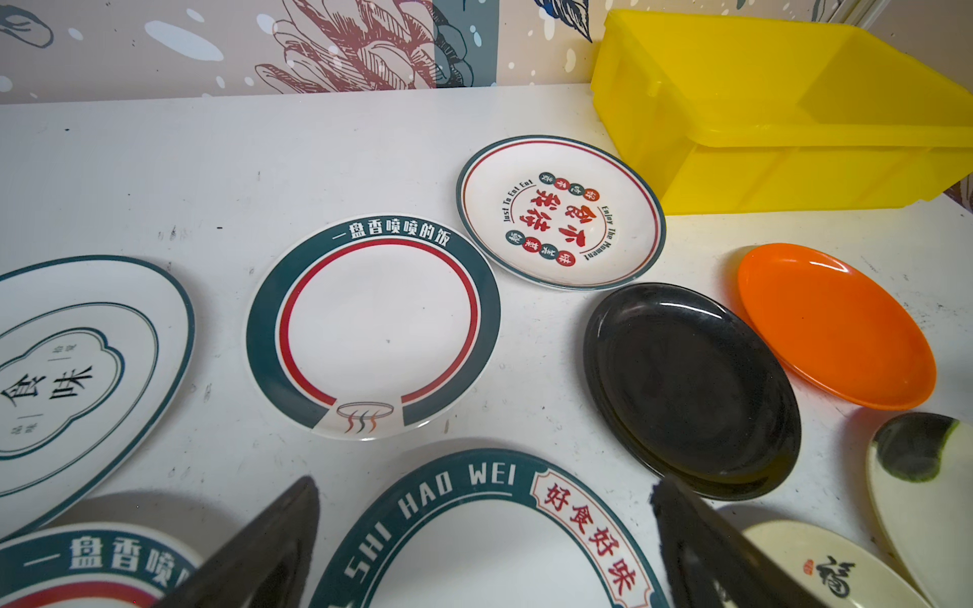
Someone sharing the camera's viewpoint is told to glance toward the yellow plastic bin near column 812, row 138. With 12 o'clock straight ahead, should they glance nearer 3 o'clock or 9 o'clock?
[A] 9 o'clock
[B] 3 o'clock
B
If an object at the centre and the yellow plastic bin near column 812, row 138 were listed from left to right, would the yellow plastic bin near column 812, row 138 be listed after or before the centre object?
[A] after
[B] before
A
